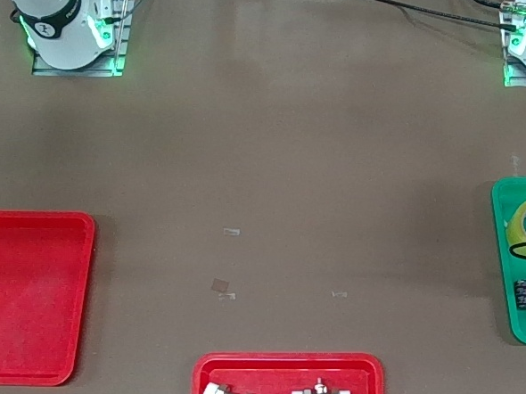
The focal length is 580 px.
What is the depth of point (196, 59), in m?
1.281
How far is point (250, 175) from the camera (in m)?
1.190
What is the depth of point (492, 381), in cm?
104.8
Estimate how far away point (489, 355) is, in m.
1.065
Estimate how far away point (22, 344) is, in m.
1.075
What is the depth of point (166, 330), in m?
1.084
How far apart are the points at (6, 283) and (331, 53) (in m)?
0.817
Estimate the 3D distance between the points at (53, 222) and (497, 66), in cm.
99.2
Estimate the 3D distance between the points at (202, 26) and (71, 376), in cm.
80.8
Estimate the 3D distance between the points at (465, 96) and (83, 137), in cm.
81.5
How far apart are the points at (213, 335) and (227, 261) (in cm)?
14.7
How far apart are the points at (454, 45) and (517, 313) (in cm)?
62.2
